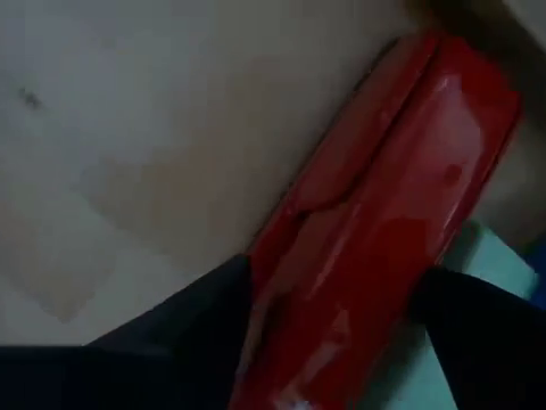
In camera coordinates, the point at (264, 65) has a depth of 0.128 m.
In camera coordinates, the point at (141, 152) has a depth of 0.134 m.
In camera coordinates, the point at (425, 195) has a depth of 0.093 m.
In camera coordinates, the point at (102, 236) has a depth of 0.141 m.
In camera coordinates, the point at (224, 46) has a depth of 0.126 m.
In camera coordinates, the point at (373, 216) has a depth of 0.092 m.
